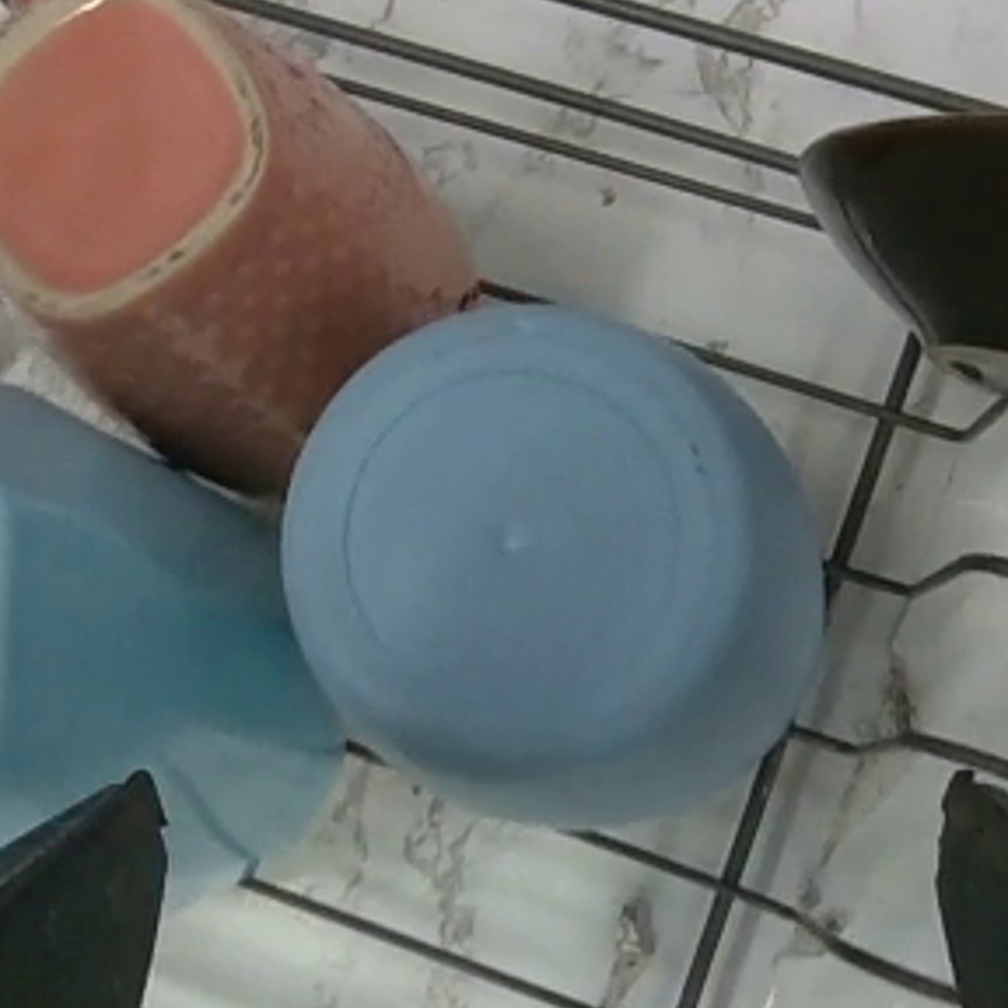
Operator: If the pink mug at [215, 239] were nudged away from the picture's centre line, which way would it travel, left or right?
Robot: Left
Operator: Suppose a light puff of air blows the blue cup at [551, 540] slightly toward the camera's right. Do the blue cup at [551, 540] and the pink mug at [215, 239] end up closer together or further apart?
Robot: Further apart
